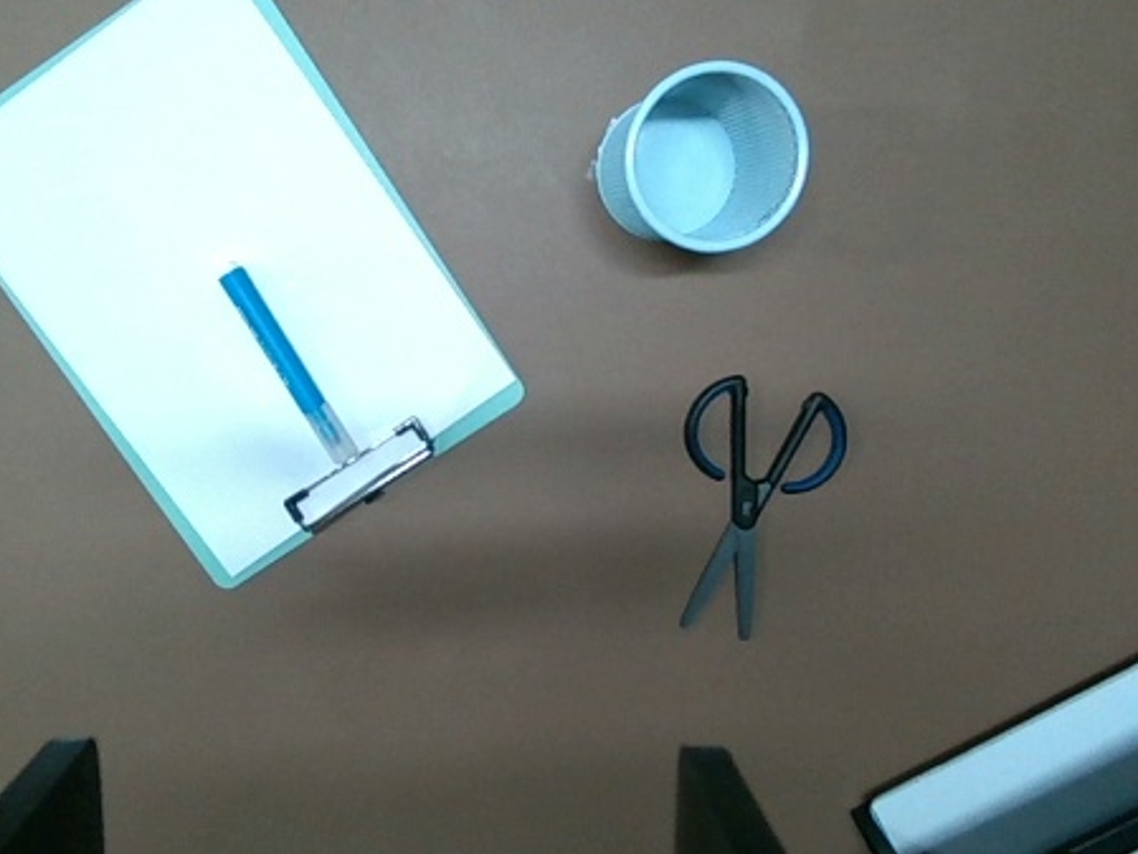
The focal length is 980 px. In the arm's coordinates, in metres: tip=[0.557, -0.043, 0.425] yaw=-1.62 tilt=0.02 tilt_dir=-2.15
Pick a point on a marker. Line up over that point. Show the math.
Marker: at (282, 366)
Going straight down, the gripper lands at: (427, 427)
Gap right in the image ≈ -0.083 m
Gap up in the image ≈ 0.039 m
Image right, in the arm's axes = (cos(yaw), sin(yaw)) = (cos(-1.62), sin(-1.62)) = (-0.049, -0.999)
Image up, in the arm's axes = (-sin(yaw), cos(yaw)) = (0.999, -0.049)
Move = gap right × image right + gap up × image up = -0.083 × (-0.049, -0.999) + 0.039 × (0.999, -0.049) = (0.043, 0.081) m
New position = tip + move = (0.557, -0.043) + (0.043, 0.081) = (0.600, 0.038) m
Distance to move = √(0.043² + 0.081²) = 0.092 m
Lined up before moving (within 0.02 m)? 0.092 ≥ 0.02, so no
